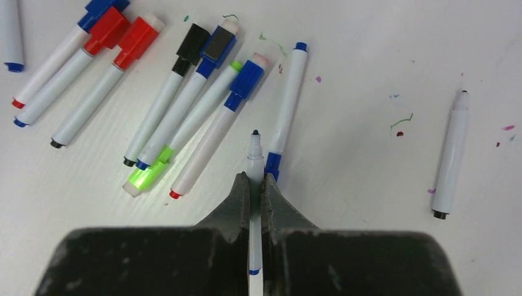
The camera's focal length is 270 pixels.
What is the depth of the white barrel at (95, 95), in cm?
18.8
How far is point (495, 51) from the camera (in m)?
0.173
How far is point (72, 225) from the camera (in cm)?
19.0
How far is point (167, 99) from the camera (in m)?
0.176
